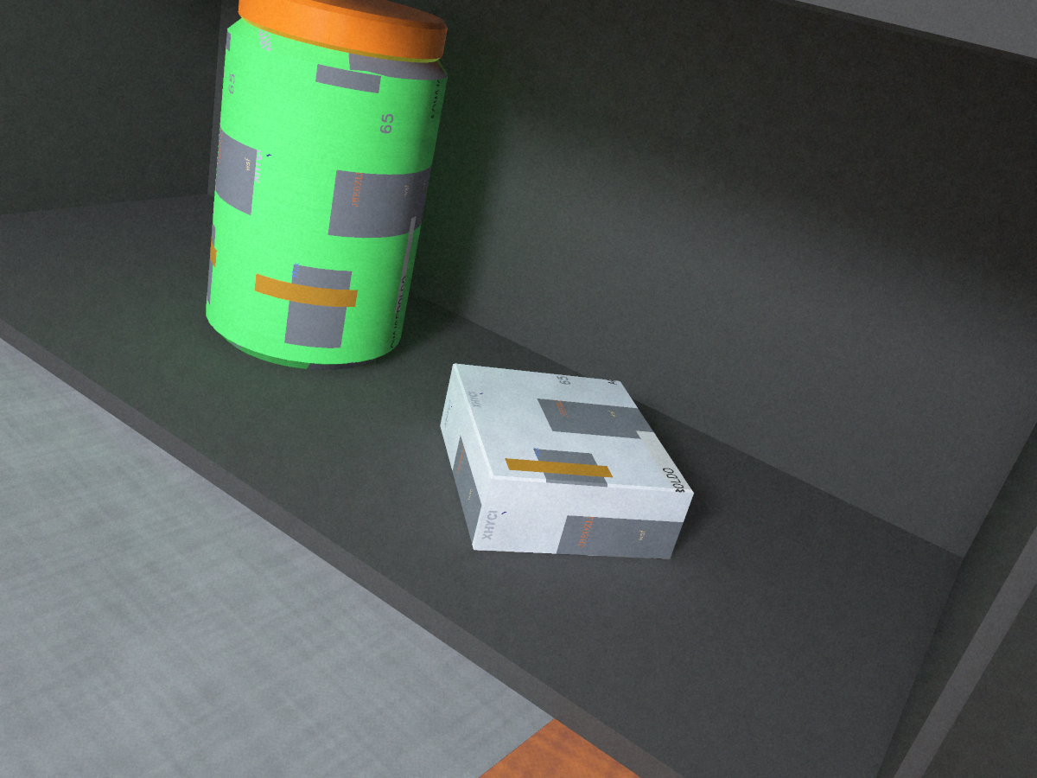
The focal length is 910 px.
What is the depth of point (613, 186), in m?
0.413
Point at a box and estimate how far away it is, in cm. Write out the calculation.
Position in the image: (559, 466)
Endpoints: (449, 456), (676, 467)
Span in pixels = √((676 − 449)² + (467 − 456)²) = 227 px
Real span ≈ 8.3 cm
Depth = focal length × real span ÷ span in pixels = 910 × 8.3 ÷ 227 = 33.3 cm
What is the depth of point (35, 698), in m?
0.223
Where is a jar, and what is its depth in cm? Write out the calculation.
Position in the image: (322, 176)
Endpoints: (216, 174), (426, 190)
Span in pixels = √((426 − 216)² + (190 − 174)²) = 211 px
Real span ≈ 8.4 cm
Depth = focal length × real span ÷ span in pixels = 910 × 8.4 ÷ 211 = 36.2 cm
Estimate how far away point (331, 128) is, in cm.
33.9
